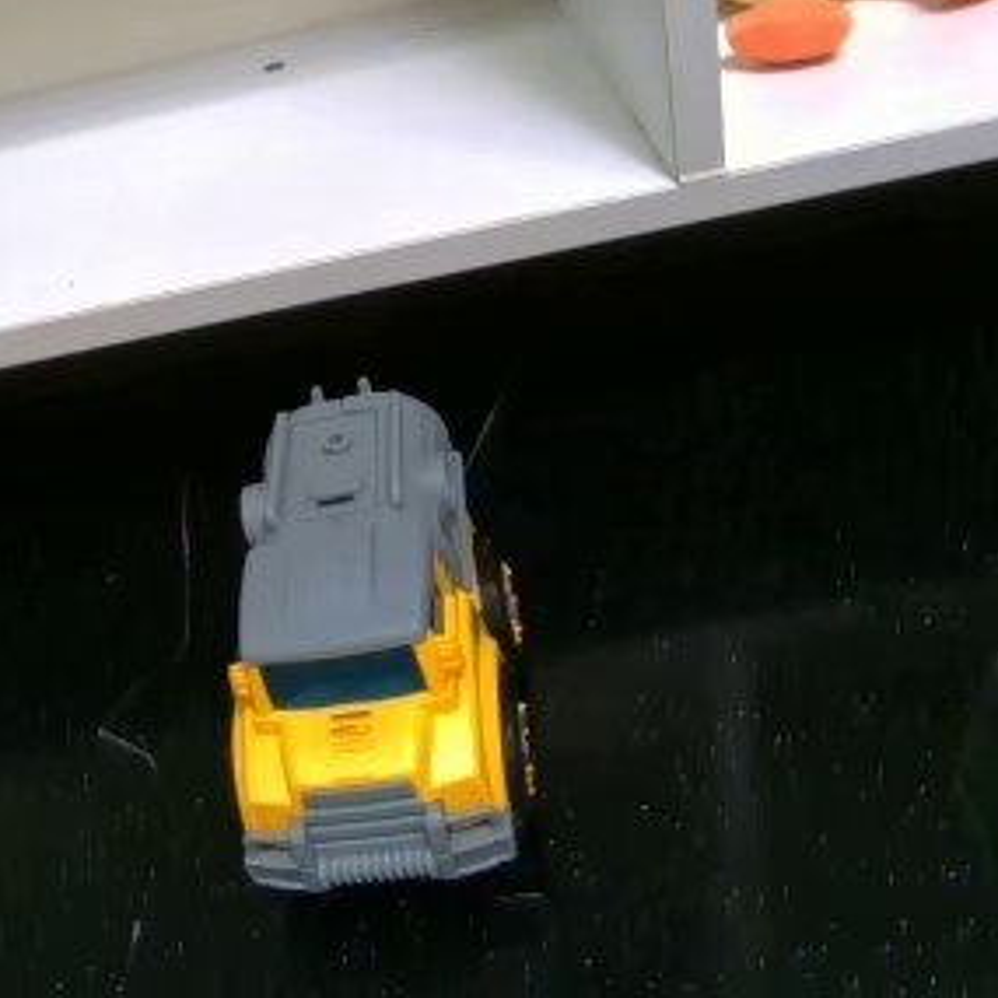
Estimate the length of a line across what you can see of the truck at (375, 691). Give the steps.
True size ≈ 10.9 cm
Edge pixels: (347, 399), (394, 879)
Size in the image = √((394 - 347)² + (879 - 399)²) = 482 px
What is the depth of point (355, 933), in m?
0.24
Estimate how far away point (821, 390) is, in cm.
34.8
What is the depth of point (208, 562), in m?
0.35
